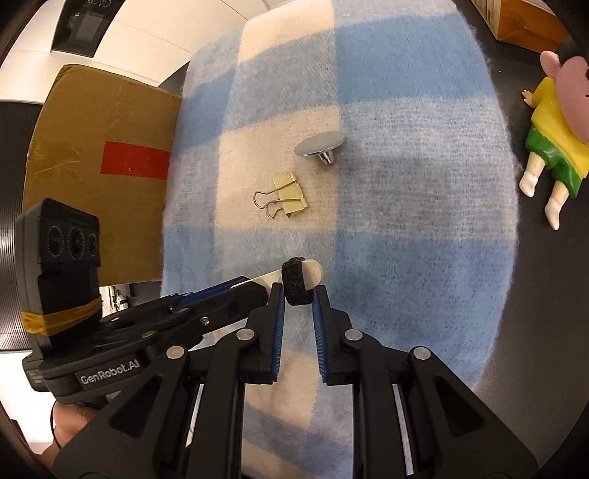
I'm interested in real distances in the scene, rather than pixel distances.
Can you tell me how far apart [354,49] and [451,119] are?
0.363 feet

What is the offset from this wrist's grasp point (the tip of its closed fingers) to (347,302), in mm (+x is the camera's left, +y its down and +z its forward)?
(-38, 16, 35)

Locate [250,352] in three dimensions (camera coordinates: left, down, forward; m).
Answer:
(0.017, 0.045, 0.076)

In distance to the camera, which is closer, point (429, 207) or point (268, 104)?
point (429, 207)

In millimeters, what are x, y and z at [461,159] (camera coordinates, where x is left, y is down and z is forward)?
(-115, -51, 120)

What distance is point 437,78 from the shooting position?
4.80 inches

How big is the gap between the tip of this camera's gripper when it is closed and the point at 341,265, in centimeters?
5.2

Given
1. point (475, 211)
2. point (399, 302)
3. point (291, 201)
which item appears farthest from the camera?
point (291, 201)

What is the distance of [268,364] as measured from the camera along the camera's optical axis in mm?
70

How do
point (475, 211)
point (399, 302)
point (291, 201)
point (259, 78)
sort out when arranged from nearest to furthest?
point (475, 211)
point (399, 302)
point (291, 201)
point (259, 78)

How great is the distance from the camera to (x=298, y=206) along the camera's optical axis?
7.10 inches

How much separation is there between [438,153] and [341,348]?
0.457 ft

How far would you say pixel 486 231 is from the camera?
0.112m

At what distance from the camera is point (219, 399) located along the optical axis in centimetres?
5.3

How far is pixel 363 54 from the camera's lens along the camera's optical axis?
151mm

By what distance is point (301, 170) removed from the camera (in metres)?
0.184

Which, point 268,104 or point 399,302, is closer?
point 399,302

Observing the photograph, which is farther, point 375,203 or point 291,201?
point 291,201

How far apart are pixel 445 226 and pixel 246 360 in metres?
0.141

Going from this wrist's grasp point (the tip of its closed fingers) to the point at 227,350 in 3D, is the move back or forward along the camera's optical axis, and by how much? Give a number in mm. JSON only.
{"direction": "back", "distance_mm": 57}

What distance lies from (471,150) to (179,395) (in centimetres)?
20.7

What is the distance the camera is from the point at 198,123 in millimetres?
261

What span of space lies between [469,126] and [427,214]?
0.253 feet

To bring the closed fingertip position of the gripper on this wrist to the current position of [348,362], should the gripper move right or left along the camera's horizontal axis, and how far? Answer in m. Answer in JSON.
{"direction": "right", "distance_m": 0.018}

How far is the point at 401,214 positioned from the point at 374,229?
0.87 inches

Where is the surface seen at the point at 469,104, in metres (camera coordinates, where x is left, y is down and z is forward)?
(-0.130, -0.096, 0.110)

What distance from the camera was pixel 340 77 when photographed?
0.537 feet
